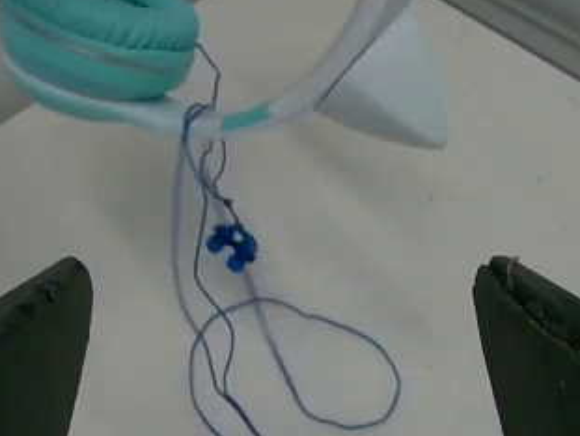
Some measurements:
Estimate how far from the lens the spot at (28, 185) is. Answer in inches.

About 26.1 inches from the camera.

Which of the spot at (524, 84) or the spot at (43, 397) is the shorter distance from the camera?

That's the spot at (43, 397).

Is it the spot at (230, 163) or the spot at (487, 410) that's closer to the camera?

The spot at (487, 410) is nearer.

